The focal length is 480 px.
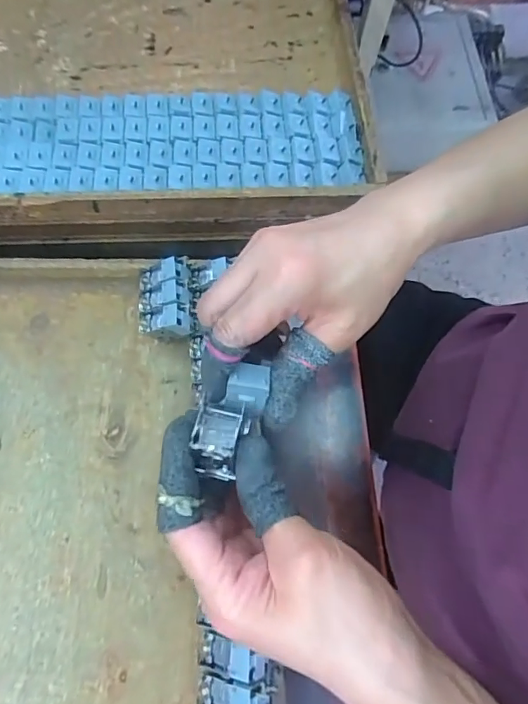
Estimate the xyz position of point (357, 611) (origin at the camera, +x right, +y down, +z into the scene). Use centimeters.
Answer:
(3.8, 10.9, 22.7)

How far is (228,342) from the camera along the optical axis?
247 millimetres

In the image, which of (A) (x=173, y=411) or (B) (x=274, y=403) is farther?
(A) (x=173, y=411)

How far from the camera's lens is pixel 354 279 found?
251 millimetres

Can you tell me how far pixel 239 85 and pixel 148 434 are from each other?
1.292 feet

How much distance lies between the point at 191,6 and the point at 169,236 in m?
0.309

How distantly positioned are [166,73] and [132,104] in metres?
0.084

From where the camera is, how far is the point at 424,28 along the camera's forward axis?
3.743ft

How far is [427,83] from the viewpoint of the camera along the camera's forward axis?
1111 mm

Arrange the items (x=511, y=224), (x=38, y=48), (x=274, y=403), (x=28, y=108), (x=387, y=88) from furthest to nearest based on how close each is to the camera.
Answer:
(x=387, y=88) > (x=38, y=48) > (x=28, y=108) > (x=511, y=224) > (x=274, y=403)

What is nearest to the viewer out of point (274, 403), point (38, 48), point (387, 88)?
point (274, 403)

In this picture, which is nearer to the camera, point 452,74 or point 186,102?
point 186,102

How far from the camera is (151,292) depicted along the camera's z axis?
46.3 centimetres

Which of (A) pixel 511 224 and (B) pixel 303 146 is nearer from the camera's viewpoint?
(A) pixel 511 224

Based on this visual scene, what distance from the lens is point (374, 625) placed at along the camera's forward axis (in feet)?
0.751

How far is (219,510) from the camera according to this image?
28.4cm

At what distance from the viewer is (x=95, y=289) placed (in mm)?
480

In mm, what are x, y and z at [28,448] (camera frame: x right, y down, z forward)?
(-213, 85, 427)

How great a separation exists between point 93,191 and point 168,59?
0.710ft

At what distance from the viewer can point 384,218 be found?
27.6 cm

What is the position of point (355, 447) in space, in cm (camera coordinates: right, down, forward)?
(8.5, 8.8, 49.1)

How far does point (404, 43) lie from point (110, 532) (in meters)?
1.231

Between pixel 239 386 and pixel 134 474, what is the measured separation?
0.226 m
